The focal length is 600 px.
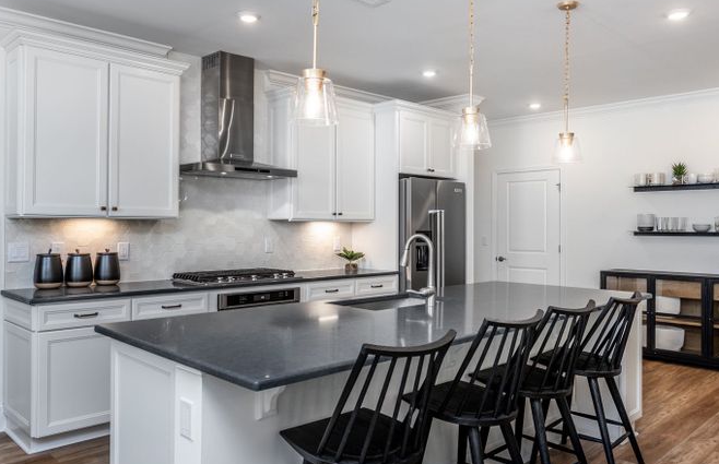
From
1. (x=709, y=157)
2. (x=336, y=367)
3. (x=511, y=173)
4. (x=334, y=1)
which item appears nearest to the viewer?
(x=336, y=367)

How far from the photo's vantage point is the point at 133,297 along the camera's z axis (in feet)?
11.7

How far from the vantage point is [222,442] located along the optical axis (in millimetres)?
1859

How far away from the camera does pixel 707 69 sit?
5060 mm

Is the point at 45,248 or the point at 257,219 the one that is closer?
the point at 45,248

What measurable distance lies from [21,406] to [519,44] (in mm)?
4016

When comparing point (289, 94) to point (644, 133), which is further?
point (644, 133)

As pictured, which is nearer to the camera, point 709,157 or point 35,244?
point 35,244

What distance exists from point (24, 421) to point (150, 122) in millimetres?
1998

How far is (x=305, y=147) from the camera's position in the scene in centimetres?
501

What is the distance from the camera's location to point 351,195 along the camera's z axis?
5.36 meters

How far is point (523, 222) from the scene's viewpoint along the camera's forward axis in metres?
7.14

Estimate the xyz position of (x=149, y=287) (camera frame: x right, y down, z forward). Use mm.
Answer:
(-1348, 358, 3764)

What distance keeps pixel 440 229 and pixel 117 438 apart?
144 inches

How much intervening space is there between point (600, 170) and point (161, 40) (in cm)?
469

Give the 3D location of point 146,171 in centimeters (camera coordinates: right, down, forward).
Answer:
(-143, -40, 397)

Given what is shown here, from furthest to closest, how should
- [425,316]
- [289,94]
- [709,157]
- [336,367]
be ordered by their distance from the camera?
[709,157], [289,94], [425,316], [336,367]

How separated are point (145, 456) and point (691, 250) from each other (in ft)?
18.2

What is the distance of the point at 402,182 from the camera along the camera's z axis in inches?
211

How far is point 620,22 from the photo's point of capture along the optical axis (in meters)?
3.91

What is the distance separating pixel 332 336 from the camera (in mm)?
2160

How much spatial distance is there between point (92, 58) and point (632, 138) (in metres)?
5.21

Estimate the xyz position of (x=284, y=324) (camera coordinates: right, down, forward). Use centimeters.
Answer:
(-30, 38, 240)
